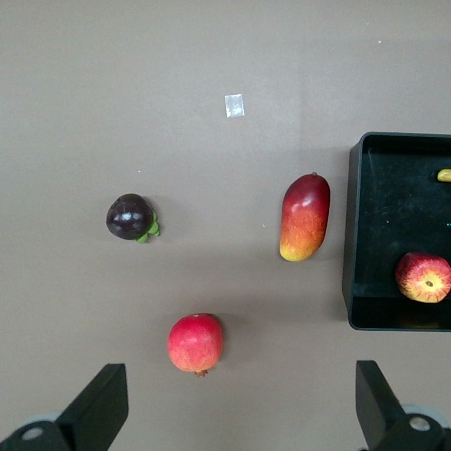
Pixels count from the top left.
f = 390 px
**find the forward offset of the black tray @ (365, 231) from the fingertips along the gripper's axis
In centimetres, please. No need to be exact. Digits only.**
40

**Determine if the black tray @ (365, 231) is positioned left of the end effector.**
No

